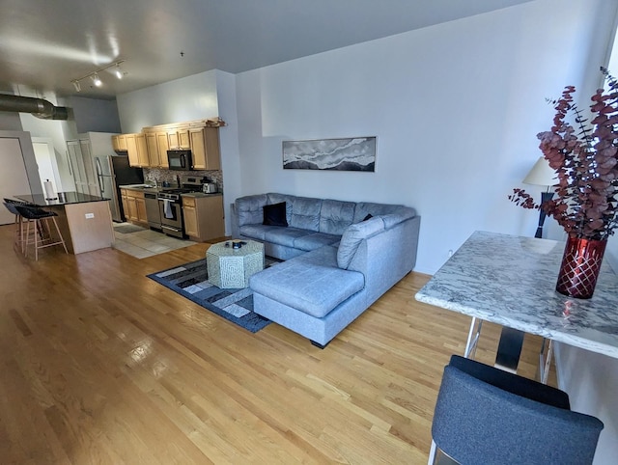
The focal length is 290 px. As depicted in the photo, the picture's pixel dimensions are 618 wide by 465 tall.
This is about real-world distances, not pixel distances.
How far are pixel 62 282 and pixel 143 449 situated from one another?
10.2ft

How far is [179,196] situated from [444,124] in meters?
4.46

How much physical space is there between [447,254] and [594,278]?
8.68 ft

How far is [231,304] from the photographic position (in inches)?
119

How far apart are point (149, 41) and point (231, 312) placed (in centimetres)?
363

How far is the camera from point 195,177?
600 centimetres

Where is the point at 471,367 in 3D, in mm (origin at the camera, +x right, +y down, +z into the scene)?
(652, 540, 1152)

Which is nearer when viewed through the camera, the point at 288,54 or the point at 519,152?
the point at 519,152

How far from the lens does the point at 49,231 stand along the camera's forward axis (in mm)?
5133

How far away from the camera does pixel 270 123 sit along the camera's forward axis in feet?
16.2

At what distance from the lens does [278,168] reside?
5039 mm

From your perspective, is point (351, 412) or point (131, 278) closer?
point (351, 412)

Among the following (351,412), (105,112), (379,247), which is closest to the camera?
(351,412)

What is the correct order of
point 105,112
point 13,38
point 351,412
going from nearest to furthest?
point 351,412
point 13,38
point 105,112

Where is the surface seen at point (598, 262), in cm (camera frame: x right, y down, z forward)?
(103, 11, 103)

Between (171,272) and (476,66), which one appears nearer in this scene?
(476,66)

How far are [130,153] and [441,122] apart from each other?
668cm

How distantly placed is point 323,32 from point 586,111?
2786 mm

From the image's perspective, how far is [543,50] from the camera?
2756 mm

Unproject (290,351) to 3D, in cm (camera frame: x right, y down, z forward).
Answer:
(-15, 97, 233)

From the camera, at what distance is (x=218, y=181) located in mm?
5594

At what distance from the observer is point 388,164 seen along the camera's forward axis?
3.82 metres

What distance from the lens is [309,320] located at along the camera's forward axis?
2324mm
